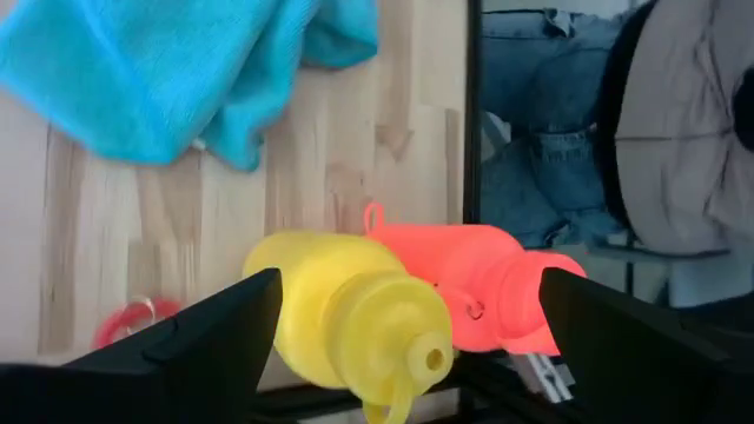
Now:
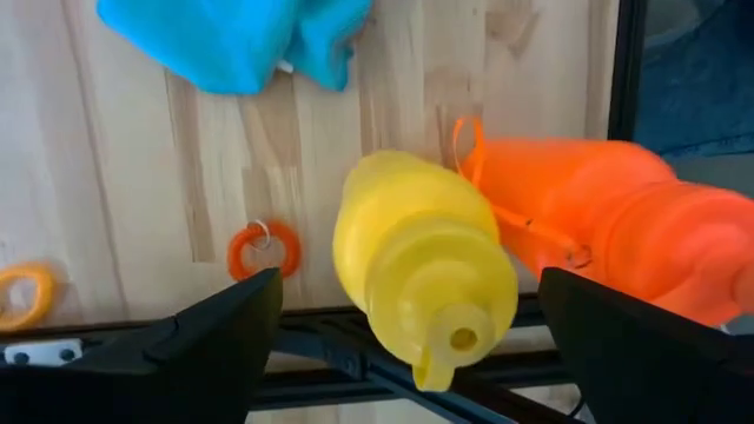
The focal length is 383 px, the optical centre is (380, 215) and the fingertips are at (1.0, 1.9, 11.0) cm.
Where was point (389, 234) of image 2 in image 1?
[343, 290]
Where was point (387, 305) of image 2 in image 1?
[357, 347]
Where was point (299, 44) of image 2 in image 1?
[218, 125]
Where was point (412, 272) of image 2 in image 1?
[378, 314]
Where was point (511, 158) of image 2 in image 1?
[408, 238]
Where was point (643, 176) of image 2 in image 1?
[507, 250]
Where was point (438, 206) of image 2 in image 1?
[379, 266]
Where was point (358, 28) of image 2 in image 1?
[277, 119]
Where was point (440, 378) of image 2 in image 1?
[402, 410]
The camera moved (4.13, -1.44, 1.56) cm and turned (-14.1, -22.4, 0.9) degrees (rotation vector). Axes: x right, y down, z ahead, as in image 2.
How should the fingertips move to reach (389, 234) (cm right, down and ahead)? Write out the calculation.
In image 1: (343, 290)
Lens distortion: small
Corrected for the turn = (343, 290) rotated by (14.1, 22.4, -0.9) degrees = (497, 194)
Shift in x = 497 - 389 = 108 px
Pixels from centre = 497 - 380 = 117 px
Depth = (focal length * move right - pixels from centre * move ahead) / shift = (383 * 4.13 - 117 * 1.56) / 108 = (1581.79 - 182.52) / 108 = 1399.27 / 108 = 13.0 cm
Right of the camera = (x - centre x) * depth / focal length = (389 - 380) * 13.0 / 383 = 0.3 cm
Down from the camera = (y - centre y) * depth / focal length = (234 - 215) * 13.0 / 383 = 0.6 cm
From the fingertips = (right, down, depth) - fingertips = (0.3, 0.6, 13.0) - (1.0, 1.9, 11.0) = (-0.7, -1.3, 2.0) cm
Would closing now pinch that exact spot? no
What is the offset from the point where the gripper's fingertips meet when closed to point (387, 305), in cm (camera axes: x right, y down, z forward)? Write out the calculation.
In image 1: (357, 347)
Lens distortion: small
Corrected for the turn = (357, 347) rotated by (14.1, 22.4, -0.9) degrees = (511, 250)
Shift in x = 511 - 387 = 124 px
Pixels from centre = 511 - 380 = 131 px
Depth = (focal length * move right - pixels from centre * move ahead) / shift = (383 * 4.13 - 131 * 1.56) / 124 = (1581.79 - 204.36) / 124 = 1377.43 / 124 = 11.1 cm
Right of the camera = (x - centre x) * depth / focal length = (387 - 380) * 11.1 / 383 = 0.2 cm
Down from the camera = (y - centre y) * depth / focal length = (305 - 215) * 11.1 / 383 = 2.6 cm
From the fingertips = (right, down, depth) - fingertips = (0.2, 2.6, 11.1) - (1.0, 1.9, 11.0) = (-0.8, 0.7, 0.1) cm
Would closing now pinch that exact spot? yes
